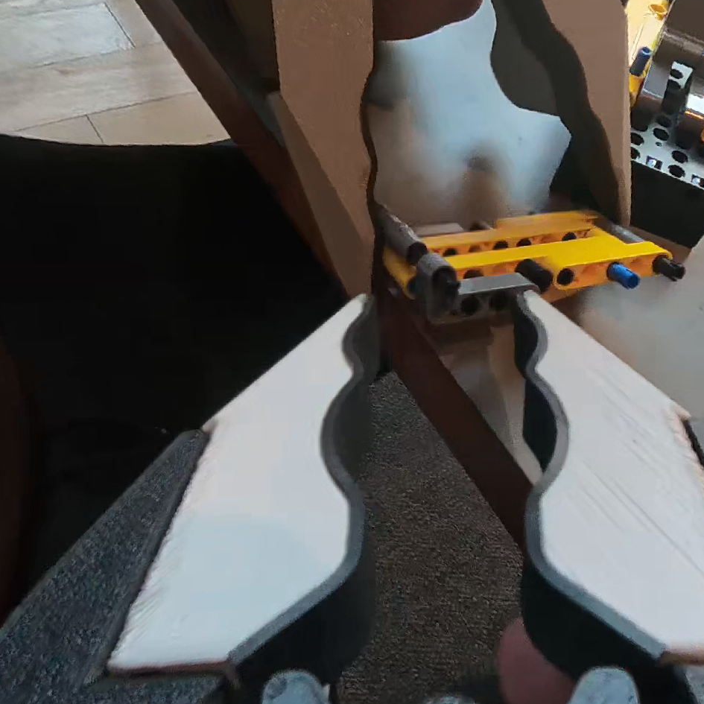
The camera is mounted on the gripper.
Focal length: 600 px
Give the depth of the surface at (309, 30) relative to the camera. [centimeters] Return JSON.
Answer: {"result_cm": 15.1}
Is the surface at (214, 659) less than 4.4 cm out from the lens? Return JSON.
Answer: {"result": false}
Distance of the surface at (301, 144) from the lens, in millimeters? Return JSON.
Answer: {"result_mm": 158}
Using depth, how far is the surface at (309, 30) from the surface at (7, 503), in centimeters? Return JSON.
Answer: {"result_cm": 18.3}
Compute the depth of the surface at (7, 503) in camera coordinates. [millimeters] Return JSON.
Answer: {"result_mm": 226}
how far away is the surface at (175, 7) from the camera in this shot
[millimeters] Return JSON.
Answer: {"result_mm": 243}
